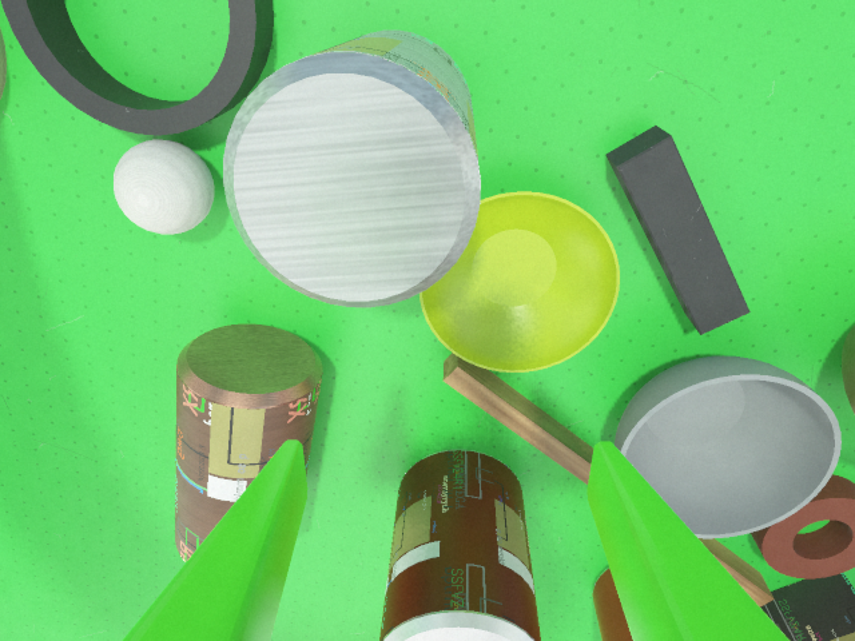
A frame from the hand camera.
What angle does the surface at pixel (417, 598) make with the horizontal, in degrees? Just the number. 90
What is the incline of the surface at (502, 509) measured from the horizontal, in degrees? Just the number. 90
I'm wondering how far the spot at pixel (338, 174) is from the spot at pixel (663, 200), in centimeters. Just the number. 15.5
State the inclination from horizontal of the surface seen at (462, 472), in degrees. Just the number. 90
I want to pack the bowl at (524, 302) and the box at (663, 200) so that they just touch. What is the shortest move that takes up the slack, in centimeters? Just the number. 1.5
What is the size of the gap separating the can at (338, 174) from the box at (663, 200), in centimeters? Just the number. 6.0
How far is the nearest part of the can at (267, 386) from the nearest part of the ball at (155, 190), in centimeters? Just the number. 5.1
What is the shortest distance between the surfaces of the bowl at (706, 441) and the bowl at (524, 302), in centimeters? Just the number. 3.6
